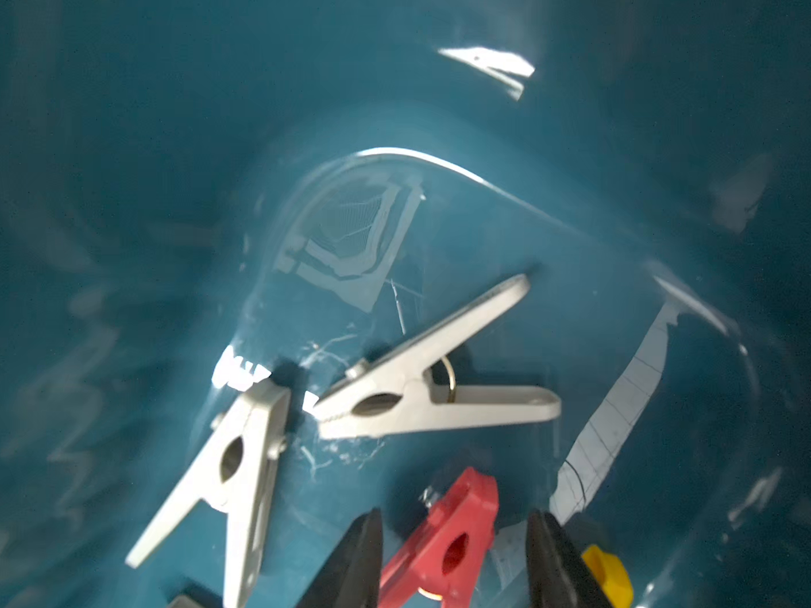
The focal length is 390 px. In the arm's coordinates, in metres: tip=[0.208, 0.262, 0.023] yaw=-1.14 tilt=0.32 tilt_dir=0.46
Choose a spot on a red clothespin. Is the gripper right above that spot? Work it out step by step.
Red clothespin: at (436, 564)
Spot straight below the gripper: (459, 534)
Error right in the image ≈ -0.005 m
Error up in the image ≈ -0.006 m
Image right, in the arm's axes = (cos(yaw), sin(yaw)) = (cos(-1.14), sin(-1.14)) = (0.418, -0.909)
Image up, in the arm's axes = (-sin(yaw), cos(yaw)) = (0.909, 0.418)
Move = error right * image right + error up * image up = -0.005 * (0.418, -0.909) + (-0.006) * (0.909, 0.418) = (-0.008, 0.002) m
New position = tip + move = (0.208, 0.262) + (-0.008, 0.002) = (0.200, 0.264) m
Length of the move = sqrt((-0.008)^2 + 0.002^2) = 0.008 m
Lined up (within 0.02 m)? 0.008 < 0.02, so yes
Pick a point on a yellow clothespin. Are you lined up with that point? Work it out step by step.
Yellow clothespin: at (604, 564)
Spot straight below the gripper: (459, 534)
Error right in the image ≈ 0.038 m
Error up in the image ≈ -0.009 m
Image right, in the arm's axes = (cos(yaw), sin(yaw)) = (cos(-1.14), sin(-1.14)) = (0.418, -0.909)
Image up, in the arm's axes = (-sin(yaw), cos(yaw)) = (0.909, 0.418)
Move = error right * image right + error up * image up = 0.038 * (0.418, -0.909) + (-0.009) * (0.909, 0.418) = (0.008, -0.038) m
New position = tip + move = (0.208, 0.262) + (0.008, -0.038) = (0.216, 0.224) m
Length of the move = sqrt(0.008^2 + (-0.038)^2) = 0.039 m
Lined up (within 0.02 m)? 0.039 >= 0.02, so no
